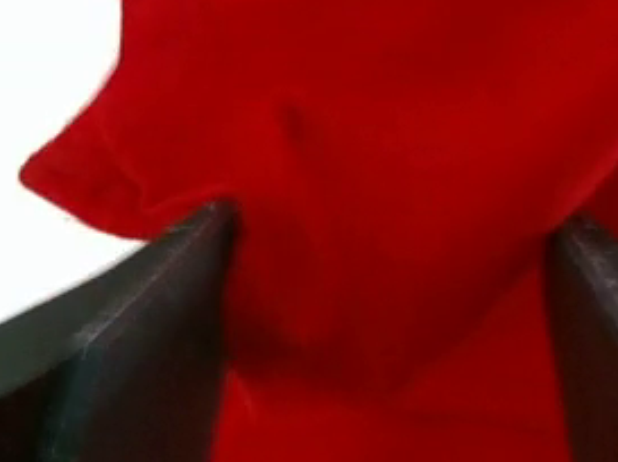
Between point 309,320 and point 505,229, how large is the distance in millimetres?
35

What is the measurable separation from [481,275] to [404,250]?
1.3cm

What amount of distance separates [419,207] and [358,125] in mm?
16

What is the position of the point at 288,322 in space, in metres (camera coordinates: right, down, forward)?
(-0.003, 0.014, 0.145)

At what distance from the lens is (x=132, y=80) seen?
0.476ft

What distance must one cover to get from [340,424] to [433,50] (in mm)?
65

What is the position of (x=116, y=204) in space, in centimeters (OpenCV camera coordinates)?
(-3.2, -0.5, 15.6)

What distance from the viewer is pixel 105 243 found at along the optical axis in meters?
0.456

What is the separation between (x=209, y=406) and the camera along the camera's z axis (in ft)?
0.442

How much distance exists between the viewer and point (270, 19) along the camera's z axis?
0.134 metres

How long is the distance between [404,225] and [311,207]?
0.60 inches

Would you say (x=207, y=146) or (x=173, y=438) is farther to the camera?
(x=207, y=146)

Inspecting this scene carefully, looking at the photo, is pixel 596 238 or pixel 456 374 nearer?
pixel 596 238

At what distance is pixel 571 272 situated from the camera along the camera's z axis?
11.7 centimetres

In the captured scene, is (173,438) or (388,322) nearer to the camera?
(173,438)

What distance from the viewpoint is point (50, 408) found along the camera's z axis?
80 mm

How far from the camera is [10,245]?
0.415 meters

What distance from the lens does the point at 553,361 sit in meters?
0.139

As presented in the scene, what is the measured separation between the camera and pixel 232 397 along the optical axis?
0.505ft

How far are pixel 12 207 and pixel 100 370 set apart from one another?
35.7cm

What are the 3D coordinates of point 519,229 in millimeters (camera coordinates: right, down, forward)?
(32, 0, 132)
